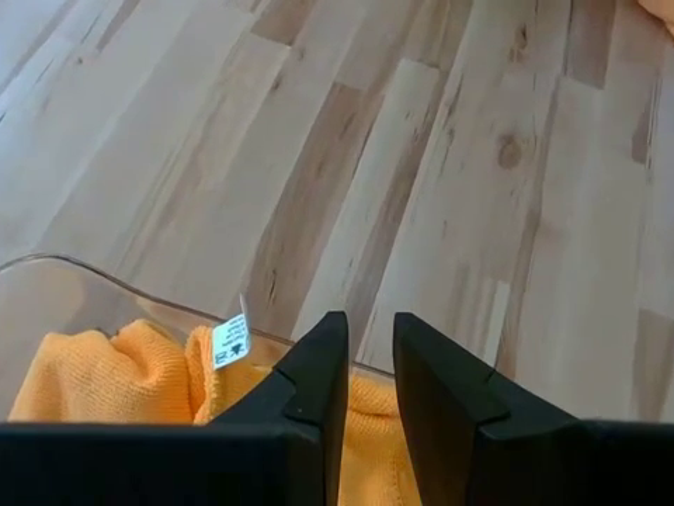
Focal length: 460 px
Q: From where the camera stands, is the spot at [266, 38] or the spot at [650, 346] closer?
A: spot at [650, 346]
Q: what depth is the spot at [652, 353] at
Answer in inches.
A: 12.4
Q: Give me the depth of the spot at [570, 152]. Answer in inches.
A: 14.6
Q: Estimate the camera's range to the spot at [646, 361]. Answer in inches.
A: 12.3
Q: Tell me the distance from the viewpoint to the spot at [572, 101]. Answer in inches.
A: 15.4
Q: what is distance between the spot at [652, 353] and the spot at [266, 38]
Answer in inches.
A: 15.0
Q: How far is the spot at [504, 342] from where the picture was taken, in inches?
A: 12.1
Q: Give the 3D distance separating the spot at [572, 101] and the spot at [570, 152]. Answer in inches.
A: 2.1
